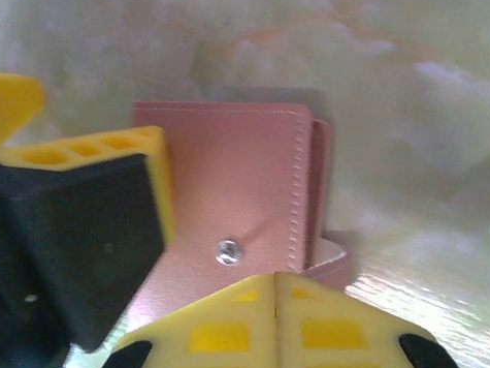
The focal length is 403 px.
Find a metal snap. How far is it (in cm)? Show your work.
Pixel: (229, 251)
Opposite edges: (228, 265), (231, 240)
Size in the image = sqrt((231 - 228)**2 + (265 - 240)**2) = 25 px
Real size ~ 1.0 cm
Depth = focal length * real size / size in the image = 403 * 1.0 / 25 = 16.1 cm
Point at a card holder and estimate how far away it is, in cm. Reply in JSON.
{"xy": [233, 186], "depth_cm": 15.2}
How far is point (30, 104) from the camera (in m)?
0.18
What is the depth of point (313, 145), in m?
0.14
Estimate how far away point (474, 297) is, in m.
0.13
